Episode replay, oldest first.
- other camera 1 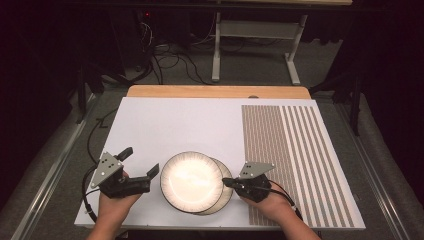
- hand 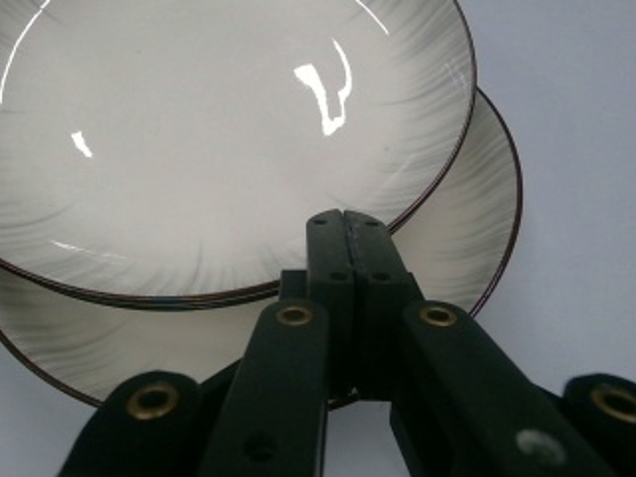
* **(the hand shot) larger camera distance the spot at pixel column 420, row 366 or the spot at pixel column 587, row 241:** The spot at pixel column 587, row 241.
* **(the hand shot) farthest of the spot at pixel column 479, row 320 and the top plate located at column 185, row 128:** The top plate located at column 185, row 128.
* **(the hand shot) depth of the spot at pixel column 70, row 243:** 139 millimetres.
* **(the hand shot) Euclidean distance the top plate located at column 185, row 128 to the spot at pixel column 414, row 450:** 152 millimetres.
